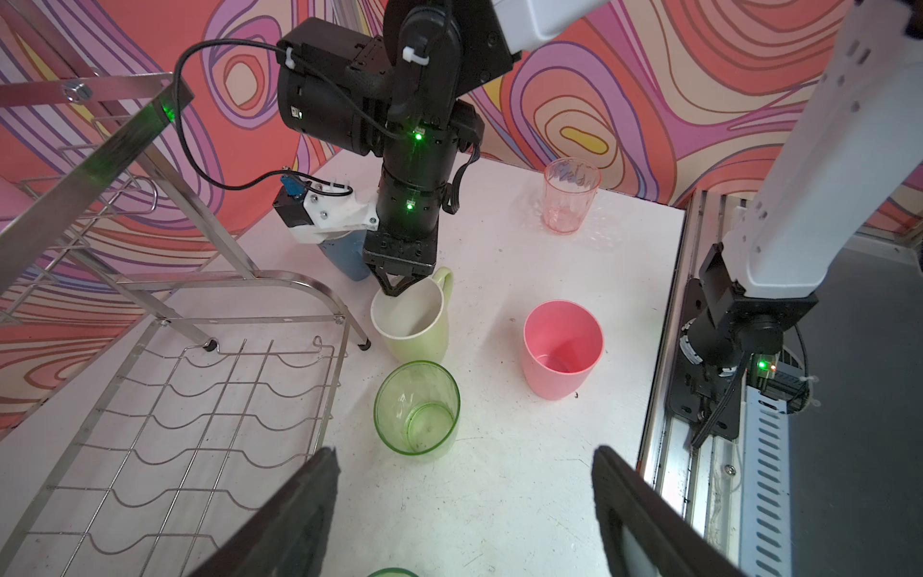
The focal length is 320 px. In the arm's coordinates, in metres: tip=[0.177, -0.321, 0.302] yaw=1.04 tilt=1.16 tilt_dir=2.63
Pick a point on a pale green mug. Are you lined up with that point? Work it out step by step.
Pale green mug: at (421, 341)
Spot straight below the gripper: (481, 541)
Error right in the picture ≈ -0.054 m
Error up in the picture ≈ 0.153 m
Picture right, in the arm's axes = (cos(yaw), sin(yaw)) = (cos(1.04), sin(1.04)) = (0.506, 0.862)
Picture up, in the arm's axes = (-sin(yaw), cos(yaw)) = (-0.862, 0.506)
Move = error right × picture right + error up × picture up = -0.054 × (0.506, 0.862) + 0.153 × (-0.862, 0.506) = (-0.159, 0.031) m
Target = tip + move = (0.177, -0.321) + (-0.159, 0.031) = (0.018, -0.290) m
Length of the move = √((-0.159)² + 0.031²) = 0.162 m
Lined up (within 0.02 m)? 0.162 ≥ 0.02, so no
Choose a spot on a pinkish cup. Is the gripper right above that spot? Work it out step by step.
Pinkish cup: at (562, 333)
Spot straight below the gripper: (481, 541)
Error right in the picture ≈ 0.105 m
Error up in the picture ≈ 0.178 m
Picture right, in the arm's axes = (cos(yaw), sin(yaw)) = (cos(1.04), sin(1.04)) = (0.506, 0.862)
Picture up, in the arm's axes = (-sin(yaw), cos(yaw)) = (-0.862, 0.506)
Move = error right × picture right + error up × picture up = 0.105 × (0.506, 0.862) + 0.178 × (-0.862, 0.506) = (-0.100, 0.181) m
Target = tip + move = (0.177, -0.321) + (-0.100, 0.181) = (0.077, -0.140) m
Length of the move = √((-0.100)² + 0.181²) = 0.207 m
Lined up (within 0.02 m)? 0.207 ≥ 0.02, so no
